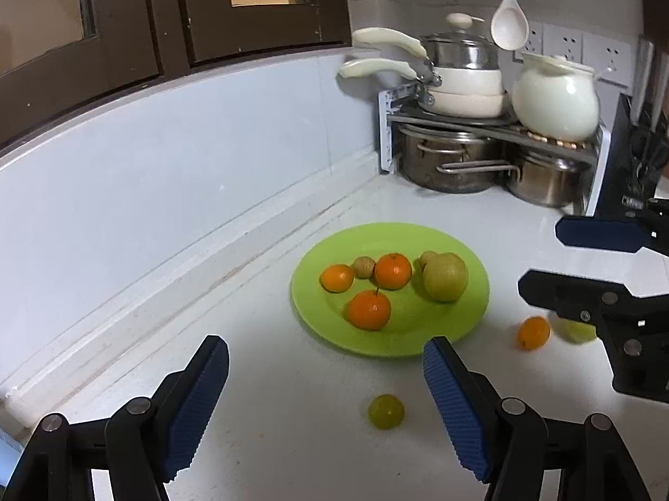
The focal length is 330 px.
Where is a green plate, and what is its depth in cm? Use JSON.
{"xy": [417, 320], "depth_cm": 32.2}
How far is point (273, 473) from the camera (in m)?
0.213
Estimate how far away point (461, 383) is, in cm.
8.3
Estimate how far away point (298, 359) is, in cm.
30.5
